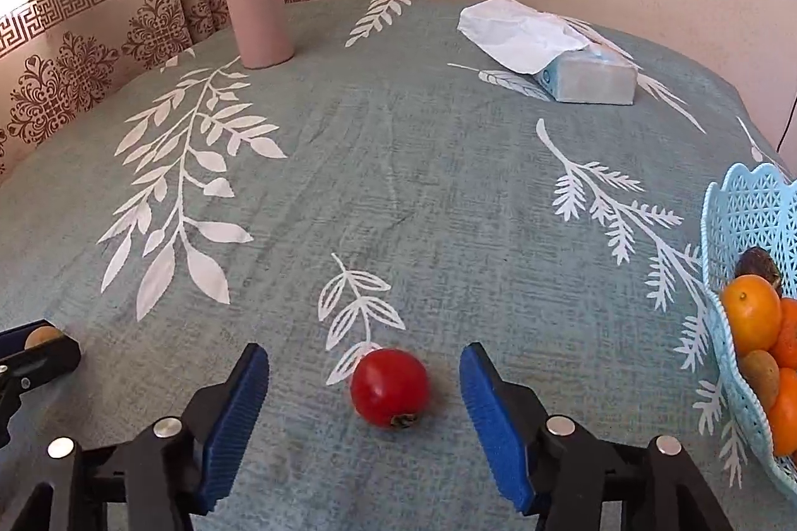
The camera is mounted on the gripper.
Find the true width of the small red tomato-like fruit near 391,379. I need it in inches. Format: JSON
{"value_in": 1.1}

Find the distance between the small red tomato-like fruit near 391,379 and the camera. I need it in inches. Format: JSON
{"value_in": 4.9}

